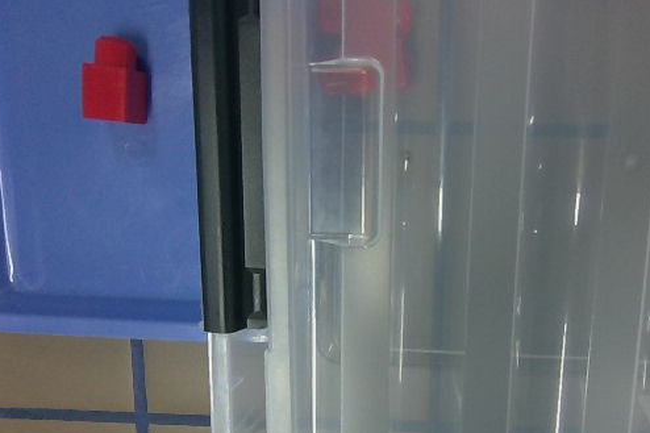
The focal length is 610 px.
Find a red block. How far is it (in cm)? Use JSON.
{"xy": [115, 88], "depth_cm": 41.7}
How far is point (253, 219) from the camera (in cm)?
29.2
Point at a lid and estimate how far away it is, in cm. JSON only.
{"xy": [88, 207], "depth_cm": 46.3}
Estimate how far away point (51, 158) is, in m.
0.457
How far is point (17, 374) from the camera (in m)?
0.494
